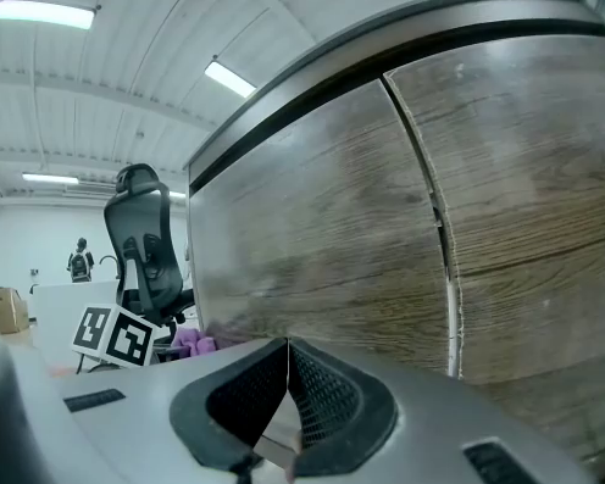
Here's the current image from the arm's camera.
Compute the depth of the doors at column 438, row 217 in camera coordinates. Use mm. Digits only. 128
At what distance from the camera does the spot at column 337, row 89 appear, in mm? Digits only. 173
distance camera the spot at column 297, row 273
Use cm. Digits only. 19.6
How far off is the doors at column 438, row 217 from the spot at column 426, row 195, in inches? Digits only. 0.8
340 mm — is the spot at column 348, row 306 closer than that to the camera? yes
